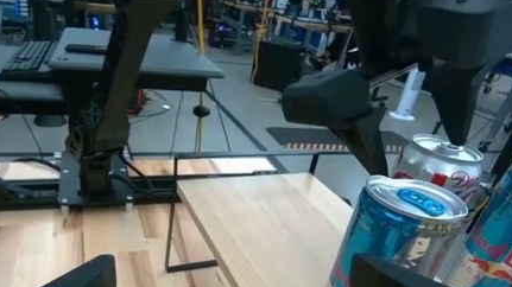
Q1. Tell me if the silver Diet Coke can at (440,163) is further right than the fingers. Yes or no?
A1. Yes

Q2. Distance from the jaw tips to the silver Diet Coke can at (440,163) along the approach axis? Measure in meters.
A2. 0.200

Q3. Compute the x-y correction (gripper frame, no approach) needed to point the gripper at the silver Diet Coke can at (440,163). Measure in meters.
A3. right: 0.179, down: 0.022

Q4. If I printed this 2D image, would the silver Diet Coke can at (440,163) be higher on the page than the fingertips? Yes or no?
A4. Yes

